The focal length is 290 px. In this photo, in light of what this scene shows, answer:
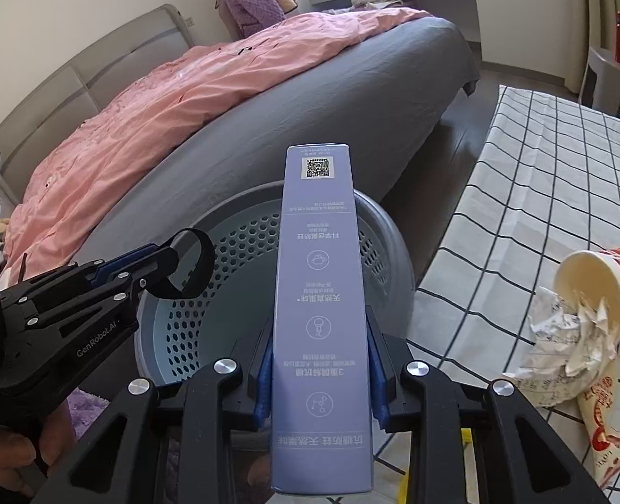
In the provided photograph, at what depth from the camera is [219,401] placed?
0.210 ft

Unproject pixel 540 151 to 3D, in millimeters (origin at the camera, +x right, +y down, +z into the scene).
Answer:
(271, -116, 246)

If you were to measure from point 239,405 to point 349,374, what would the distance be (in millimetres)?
36

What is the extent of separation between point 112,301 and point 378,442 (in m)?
0.167

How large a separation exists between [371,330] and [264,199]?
0.843ft

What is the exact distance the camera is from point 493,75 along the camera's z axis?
51.14 inches

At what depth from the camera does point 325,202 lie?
0.121 meters

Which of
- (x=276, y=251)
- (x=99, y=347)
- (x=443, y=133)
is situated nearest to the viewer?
(x=99, y=347)

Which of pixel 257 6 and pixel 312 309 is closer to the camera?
pixel 312 309

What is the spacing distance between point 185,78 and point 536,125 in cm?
91.4

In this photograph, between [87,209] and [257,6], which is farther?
[257,6]

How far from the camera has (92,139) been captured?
1.014m

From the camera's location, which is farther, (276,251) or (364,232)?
(276,251)

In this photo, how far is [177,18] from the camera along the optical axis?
5.192 ft

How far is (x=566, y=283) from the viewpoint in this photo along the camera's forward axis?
13.4 cm

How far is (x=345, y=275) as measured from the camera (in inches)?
4.08

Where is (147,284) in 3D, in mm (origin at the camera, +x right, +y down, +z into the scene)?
(-97, 20, 152)

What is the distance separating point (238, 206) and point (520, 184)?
1.026 ft

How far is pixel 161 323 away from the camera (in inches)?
10.88

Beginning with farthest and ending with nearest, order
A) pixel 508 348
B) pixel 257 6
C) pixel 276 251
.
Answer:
1. pixel 257 6
2. pixel 276 251
3. pixel 508 348

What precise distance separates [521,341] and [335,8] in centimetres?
264.5

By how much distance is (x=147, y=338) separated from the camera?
0.243m

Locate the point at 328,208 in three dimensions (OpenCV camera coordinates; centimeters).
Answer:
(0.8, -1.8, 11.9)
